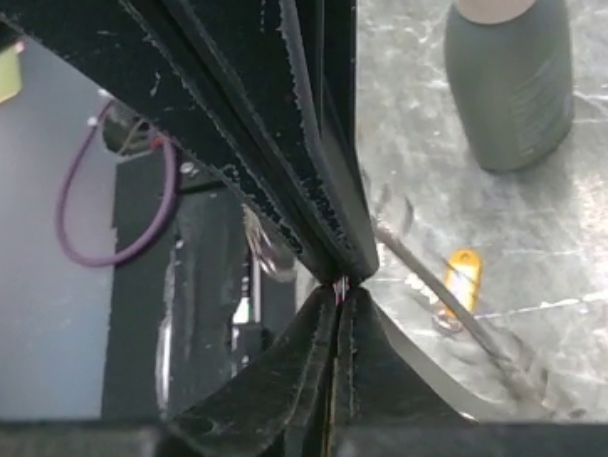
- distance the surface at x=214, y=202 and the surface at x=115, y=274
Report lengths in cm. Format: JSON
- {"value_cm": 9.9}
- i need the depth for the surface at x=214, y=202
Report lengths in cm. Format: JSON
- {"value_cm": 54.4}
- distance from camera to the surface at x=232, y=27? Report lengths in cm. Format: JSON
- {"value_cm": 9.8}
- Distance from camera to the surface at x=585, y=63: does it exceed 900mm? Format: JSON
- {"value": false}
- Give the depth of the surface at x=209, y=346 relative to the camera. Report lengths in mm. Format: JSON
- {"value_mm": 490}
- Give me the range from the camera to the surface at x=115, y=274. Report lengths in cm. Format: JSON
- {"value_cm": 55.0}
